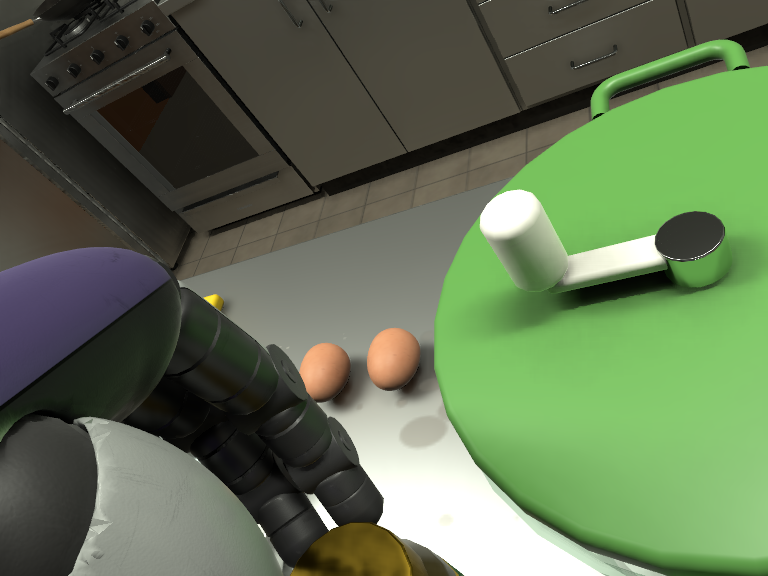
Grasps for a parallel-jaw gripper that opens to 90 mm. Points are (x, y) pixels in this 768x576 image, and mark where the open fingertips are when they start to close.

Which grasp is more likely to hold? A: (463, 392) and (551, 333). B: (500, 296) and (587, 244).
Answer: B

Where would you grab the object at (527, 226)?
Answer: [[548, 311], [573, 206]]

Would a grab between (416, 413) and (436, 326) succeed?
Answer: No

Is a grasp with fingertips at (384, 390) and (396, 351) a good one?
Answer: No

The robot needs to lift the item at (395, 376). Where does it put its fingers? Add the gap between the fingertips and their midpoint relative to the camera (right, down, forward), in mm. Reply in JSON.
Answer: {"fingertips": [[362, 373], [443, 359]], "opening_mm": 77, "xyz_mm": [15, 65, 555]}

